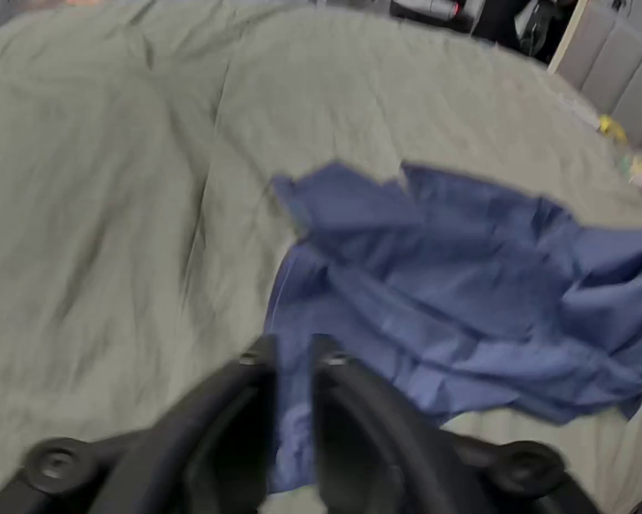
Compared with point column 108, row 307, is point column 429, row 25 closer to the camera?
nope

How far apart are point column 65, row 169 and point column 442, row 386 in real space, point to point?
~371 millimetres

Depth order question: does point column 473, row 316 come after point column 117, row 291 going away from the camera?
yep

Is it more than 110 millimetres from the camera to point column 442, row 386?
yep

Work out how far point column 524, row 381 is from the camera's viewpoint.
~212 millimetres

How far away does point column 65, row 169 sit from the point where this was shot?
~229 millimetres

